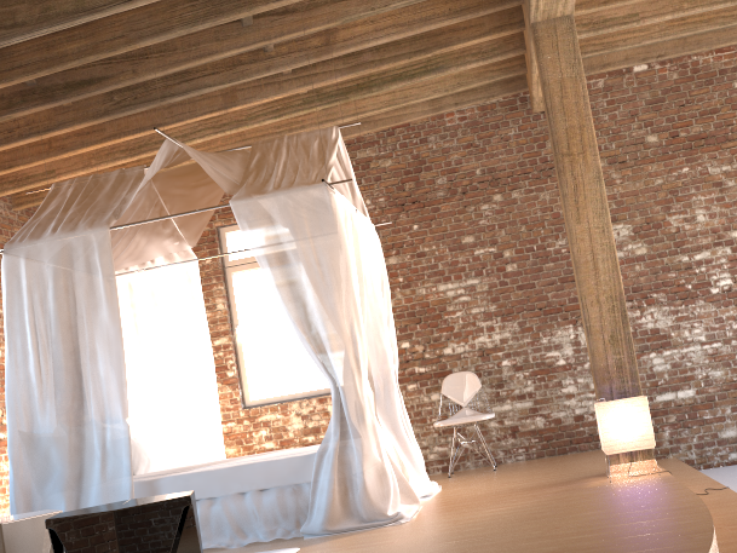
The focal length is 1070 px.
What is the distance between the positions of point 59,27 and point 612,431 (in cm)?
418

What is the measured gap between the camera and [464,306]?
9.93 metres

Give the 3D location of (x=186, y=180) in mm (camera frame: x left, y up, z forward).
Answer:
(1357, 711, 7963)

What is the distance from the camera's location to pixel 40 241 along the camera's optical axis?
6.86 meters

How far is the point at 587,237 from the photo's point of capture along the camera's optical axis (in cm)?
722

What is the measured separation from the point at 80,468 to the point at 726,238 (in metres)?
6.01

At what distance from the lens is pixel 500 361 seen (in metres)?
9.83

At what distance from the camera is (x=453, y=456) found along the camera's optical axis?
9552mm

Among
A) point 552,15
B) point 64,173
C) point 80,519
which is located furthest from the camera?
point 64,173

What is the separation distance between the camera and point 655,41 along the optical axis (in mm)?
9268

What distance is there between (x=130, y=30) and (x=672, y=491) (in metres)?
4.33

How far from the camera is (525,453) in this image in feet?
31.9

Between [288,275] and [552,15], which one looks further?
[552,15]

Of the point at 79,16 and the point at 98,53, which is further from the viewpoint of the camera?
the point at 98,53

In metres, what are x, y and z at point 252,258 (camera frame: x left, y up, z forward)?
(1.13, 0.17, 10.38)

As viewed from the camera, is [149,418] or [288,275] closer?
[288,275]

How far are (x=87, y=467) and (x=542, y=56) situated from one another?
4074 millimetres

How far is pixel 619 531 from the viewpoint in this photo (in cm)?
459

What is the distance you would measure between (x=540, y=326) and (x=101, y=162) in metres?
4.20

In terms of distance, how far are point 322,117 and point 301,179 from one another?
301 cm

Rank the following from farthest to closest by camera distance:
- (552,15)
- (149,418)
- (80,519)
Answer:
(149,418) → (552,15) → (80,519)

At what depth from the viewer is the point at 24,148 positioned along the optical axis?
8819 mm

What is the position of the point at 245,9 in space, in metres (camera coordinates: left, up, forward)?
(0.78, 1.68, 6.76)
